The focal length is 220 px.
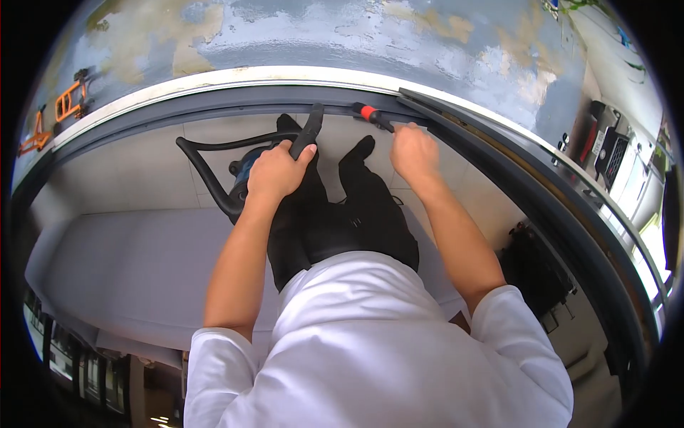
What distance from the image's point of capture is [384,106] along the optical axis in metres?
0.51

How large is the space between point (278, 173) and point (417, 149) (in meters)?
0.23

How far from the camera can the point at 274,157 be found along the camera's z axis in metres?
0.33

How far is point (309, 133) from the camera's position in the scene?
387 mm

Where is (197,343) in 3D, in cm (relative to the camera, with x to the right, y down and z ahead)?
(-20.9, 17.3, 21.9)

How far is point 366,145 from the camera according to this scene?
1.10 meters

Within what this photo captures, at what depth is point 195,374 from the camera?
0.17m

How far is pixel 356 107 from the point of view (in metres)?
0.48

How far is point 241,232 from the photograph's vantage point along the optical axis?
0.29m

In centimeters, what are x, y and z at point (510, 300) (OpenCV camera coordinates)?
(22.7, 11.0, 22.4)

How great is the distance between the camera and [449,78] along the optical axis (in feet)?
3.53

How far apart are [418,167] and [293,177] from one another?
20.4 cm

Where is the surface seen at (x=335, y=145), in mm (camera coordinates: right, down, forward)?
(-59, -412, 1158)

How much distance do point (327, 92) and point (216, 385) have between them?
24.38 inches

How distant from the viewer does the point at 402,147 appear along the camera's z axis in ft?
1.11

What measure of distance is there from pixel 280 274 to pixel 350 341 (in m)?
0.30

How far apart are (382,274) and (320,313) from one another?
10.6 cm
